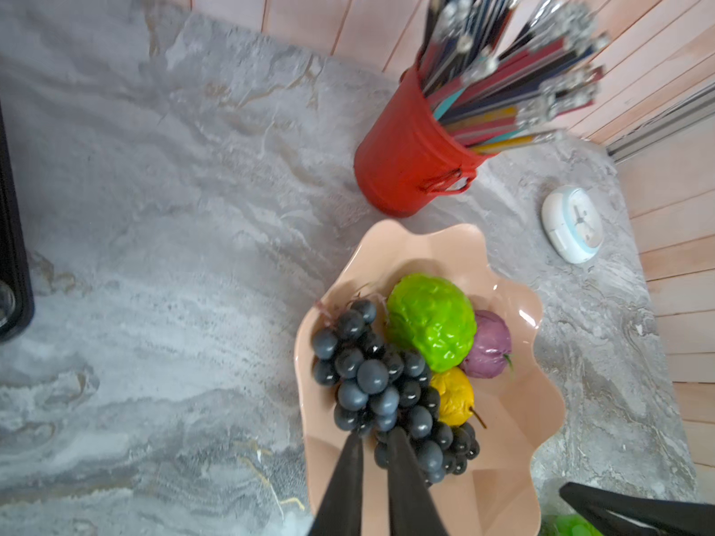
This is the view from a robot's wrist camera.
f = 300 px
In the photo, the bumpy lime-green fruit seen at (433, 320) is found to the right of the gripper.
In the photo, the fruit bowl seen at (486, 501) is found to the right of the gripper.
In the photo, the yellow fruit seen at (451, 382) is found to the right of the gripper.
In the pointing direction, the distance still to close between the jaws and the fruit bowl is 8 cm.
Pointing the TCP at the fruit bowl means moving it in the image down.
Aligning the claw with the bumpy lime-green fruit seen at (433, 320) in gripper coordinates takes 5 cm to the right and 4 cm down.
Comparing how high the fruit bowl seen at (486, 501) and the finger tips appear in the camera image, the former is lower.
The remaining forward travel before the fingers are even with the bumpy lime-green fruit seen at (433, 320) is 12 cm.
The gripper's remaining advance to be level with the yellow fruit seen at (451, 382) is 12 cm.
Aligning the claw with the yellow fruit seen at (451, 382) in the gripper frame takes 6 cm to the right and 10 cm down.
